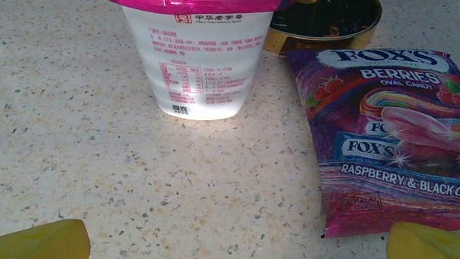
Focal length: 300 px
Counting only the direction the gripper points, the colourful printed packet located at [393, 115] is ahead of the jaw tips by 9.1 cm.
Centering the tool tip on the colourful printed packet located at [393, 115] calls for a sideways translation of 8.9 cm right.
